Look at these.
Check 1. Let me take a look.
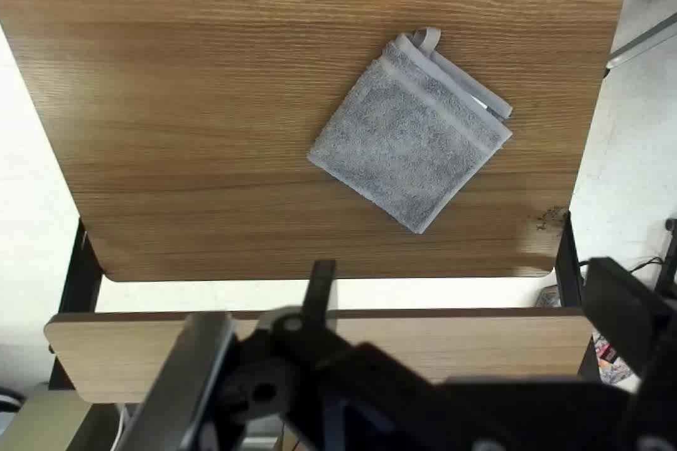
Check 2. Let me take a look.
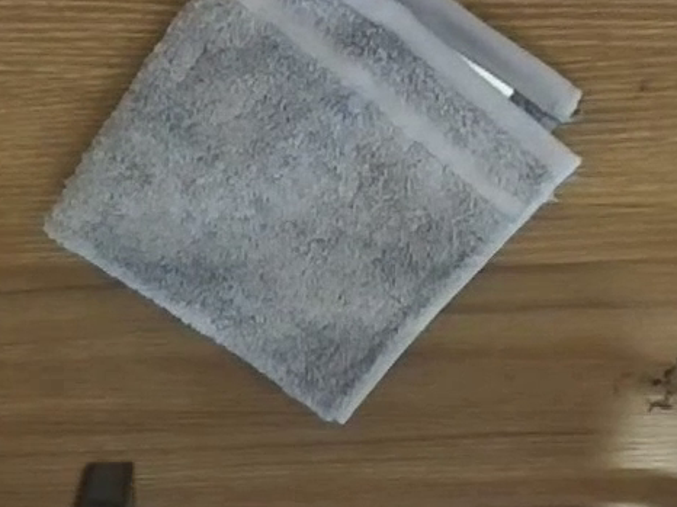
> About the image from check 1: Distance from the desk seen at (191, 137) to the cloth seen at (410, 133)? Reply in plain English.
About 10.0 in, straight-line.
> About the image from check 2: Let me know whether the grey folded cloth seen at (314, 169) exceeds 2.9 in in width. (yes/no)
yes
